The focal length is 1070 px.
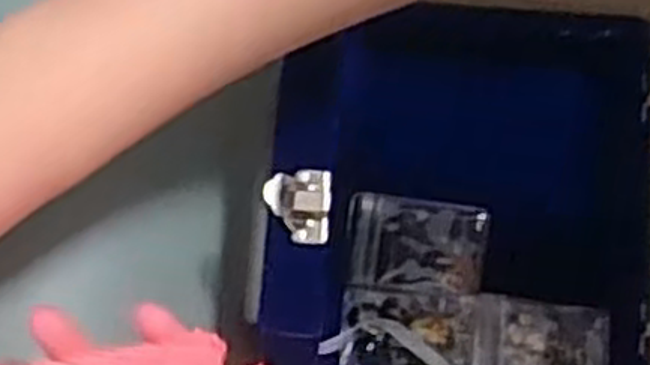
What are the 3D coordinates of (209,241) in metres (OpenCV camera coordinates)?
(-0.043, 0.022, 0.392)

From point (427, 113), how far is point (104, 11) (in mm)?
287

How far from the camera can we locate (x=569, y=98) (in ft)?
1.833

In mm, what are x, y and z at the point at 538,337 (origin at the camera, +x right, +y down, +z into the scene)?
(105, 76, 527)

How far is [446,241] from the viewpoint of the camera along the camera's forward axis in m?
0.547

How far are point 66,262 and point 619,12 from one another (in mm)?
326

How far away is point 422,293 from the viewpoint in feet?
1.741

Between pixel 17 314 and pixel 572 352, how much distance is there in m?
0.285

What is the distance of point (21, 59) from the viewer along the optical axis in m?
0.295

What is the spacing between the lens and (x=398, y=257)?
0.543 meters

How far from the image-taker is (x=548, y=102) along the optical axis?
1.837 ft

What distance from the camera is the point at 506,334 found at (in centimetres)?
52.6

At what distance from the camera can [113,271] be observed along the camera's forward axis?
37.2 cm

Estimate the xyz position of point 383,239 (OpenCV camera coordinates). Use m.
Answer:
(0.030, 0.029, 0.546)

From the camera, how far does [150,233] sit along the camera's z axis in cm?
38.1
